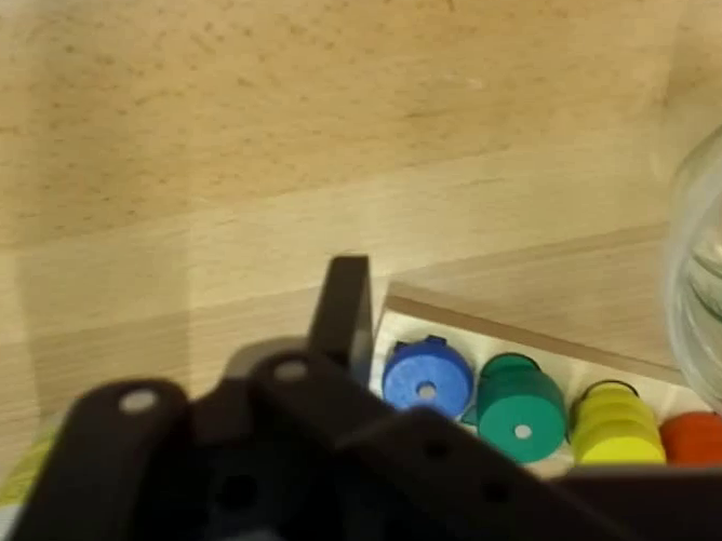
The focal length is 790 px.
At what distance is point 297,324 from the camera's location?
34.9cm

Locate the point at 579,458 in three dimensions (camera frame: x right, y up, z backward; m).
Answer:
(0.088, -0.076, -0.312)

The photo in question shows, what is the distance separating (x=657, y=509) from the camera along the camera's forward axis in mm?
84

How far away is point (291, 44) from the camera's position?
29.9 cm

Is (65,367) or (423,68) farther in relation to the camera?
(65,367)

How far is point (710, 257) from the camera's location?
0.303m

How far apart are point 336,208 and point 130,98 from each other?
0.291 ft

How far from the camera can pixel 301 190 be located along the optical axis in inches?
12.70

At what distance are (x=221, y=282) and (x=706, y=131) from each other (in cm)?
20.6

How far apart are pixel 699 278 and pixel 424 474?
0.824 feet

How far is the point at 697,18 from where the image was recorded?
0.269 m

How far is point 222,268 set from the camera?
343 millimetres

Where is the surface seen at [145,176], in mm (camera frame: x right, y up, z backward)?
(-86, 38, -333)

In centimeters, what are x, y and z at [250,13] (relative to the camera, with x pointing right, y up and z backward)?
(-4.0, 9.4, -29.7)

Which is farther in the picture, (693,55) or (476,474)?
(693,55)

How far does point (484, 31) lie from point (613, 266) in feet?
0.352

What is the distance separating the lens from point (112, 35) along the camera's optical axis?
1.016ft

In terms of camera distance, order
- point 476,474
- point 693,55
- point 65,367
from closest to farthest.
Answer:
point 476,474 < point 693,55 < point 65,367

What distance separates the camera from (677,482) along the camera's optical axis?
90 millimetres

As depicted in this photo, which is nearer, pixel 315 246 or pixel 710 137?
pixel 710 137

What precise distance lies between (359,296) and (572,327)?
21.1 cm

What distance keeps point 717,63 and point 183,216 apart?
0.217m

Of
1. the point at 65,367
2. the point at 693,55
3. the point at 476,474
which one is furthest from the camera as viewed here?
the point at 65,367
